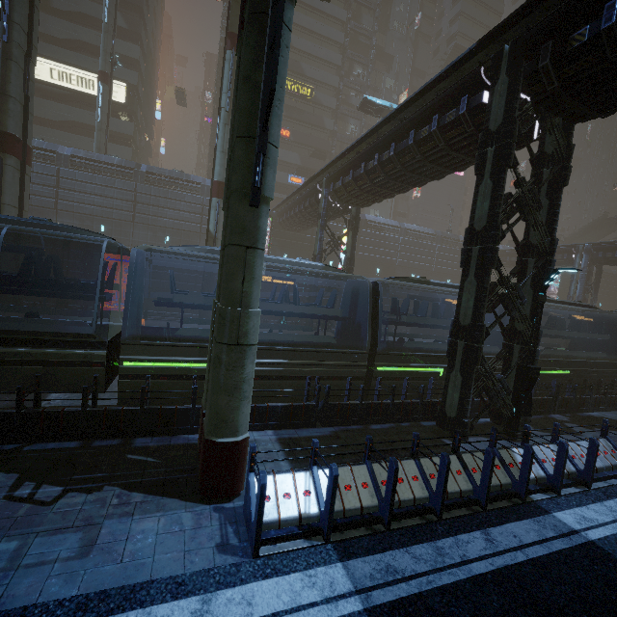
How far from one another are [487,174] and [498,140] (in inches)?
37.6

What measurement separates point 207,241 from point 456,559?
20.1 m

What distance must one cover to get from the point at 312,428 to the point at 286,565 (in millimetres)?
4636

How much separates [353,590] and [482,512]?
11.7 ft

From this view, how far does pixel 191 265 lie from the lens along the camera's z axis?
31.4m

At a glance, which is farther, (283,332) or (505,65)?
(283,332)

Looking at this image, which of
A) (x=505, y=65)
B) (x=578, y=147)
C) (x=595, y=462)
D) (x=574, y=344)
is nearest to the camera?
(x=595, y=462)

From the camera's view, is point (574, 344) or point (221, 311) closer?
point (221, 311)

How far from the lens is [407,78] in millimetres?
51625

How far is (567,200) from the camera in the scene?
249ft

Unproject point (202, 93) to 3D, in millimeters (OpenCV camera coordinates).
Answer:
(-25557, -51931, 74688)

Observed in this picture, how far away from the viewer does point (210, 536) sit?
500 centimetres

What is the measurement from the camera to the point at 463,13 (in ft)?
161

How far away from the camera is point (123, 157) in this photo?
125ft

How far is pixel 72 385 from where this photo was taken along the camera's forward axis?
8305mm

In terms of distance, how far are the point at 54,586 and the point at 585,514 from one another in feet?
32.0

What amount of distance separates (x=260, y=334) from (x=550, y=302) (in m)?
15.6

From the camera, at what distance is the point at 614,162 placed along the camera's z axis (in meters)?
75.1

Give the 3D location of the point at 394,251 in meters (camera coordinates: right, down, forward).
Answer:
(11.14, -7.41, 39.84)

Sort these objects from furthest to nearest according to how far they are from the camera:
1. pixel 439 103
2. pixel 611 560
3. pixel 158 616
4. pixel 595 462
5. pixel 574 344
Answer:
pixel 574 344, pixel 439 103, pixel 595 462, pixel 611 560, pixel 158 616

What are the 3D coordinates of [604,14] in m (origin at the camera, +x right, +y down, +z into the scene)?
(6.59, -6.52, 6.86)

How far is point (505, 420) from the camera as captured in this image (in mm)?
11008

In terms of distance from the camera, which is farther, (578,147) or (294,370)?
(578,147)
